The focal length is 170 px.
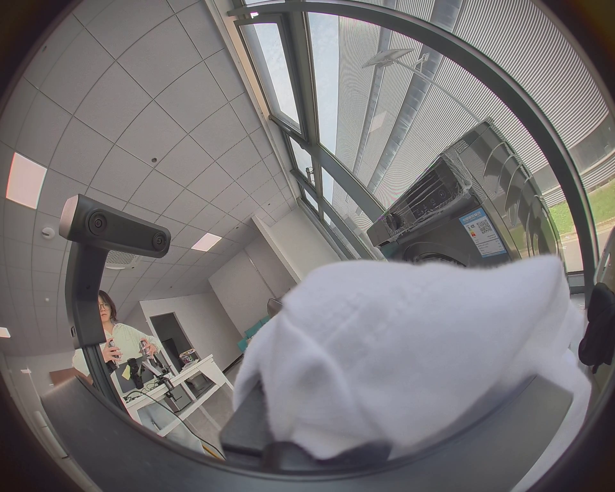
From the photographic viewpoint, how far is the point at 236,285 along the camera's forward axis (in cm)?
525.3

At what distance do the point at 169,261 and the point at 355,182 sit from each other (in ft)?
13.652

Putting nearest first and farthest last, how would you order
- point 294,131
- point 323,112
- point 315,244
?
point 323,112, point 294,131, point 315,244

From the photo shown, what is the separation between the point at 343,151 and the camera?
62.24 inches

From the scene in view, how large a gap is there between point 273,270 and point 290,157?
3.362m

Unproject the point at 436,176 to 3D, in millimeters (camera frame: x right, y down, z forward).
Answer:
(264, -145, 272)

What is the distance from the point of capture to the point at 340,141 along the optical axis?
149.6 cm

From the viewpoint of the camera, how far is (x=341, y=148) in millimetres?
1578

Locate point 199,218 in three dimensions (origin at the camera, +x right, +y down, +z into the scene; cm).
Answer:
(-215.3, -56.3, 295.2)

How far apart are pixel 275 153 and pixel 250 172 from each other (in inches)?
23.08

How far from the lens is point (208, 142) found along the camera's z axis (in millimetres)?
1818

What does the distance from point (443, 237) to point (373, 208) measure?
1.364 metres

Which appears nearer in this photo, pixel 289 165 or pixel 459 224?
pixel 459 224

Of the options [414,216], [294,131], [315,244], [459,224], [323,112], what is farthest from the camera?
[315,244]

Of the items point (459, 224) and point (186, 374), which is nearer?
point (459, 224)

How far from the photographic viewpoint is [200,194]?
249.2 centimetres

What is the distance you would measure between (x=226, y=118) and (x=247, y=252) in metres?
4.257

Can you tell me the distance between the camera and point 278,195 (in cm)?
422.7

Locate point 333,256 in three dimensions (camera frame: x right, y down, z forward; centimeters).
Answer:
(72.7, 26.4, 471.6)

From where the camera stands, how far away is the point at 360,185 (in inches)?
65.36

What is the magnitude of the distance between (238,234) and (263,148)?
103.64 inches

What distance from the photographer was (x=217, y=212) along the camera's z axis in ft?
10.445
